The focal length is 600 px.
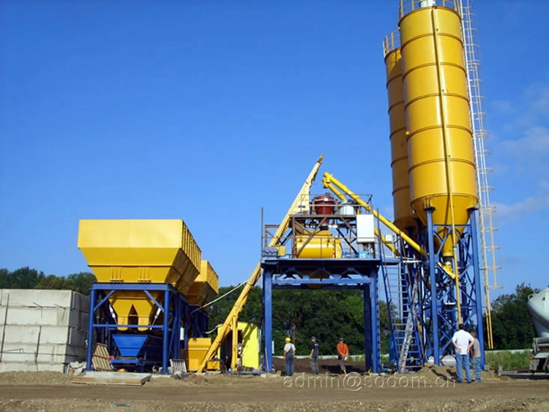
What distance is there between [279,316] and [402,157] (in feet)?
119

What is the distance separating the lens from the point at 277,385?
17.7m

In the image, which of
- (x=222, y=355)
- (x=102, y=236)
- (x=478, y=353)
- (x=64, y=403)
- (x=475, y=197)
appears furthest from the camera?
(x=222, y=355)

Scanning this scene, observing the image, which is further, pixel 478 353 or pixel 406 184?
pixel 406 184

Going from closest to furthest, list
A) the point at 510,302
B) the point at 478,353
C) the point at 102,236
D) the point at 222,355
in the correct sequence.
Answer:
the point at 478,353 < the point at 102,236 < the point at 222,355 < the point at 510,302

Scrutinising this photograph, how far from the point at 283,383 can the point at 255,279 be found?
29.2 feet

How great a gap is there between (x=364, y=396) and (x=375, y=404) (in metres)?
1.47

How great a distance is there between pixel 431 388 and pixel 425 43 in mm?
16503

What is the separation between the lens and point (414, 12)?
27.1 m

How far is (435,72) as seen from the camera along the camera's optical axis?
25.8 meters

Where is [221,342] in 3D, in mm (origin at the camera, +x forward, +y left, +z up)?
(26109, 2326, -5969)

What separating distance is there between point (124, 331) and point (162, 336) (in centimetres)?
159

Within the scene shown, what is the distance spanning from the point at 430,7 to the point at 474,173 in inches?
305

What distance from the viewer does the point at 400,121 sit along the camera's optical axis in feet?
98.0

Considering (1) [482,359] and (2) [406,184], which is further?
(2) [406,184]

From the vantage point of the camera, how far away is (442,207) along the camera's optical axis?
24.9 meters

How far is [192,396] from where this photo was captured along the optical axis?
13.6m

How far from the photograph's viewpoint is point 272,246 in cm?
2567

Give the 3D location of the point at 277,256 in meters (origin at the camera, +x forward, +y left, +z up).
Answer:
(24.77, -0.11, -2.10)

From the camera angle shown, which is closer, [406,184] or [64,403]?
[64,403]

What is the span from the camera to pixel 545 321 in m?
22.9

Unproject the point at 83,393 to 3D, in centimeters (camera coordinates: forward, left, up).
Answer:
(1393, 446, -438)

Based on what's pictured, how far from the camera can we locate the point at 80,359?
21406 mm
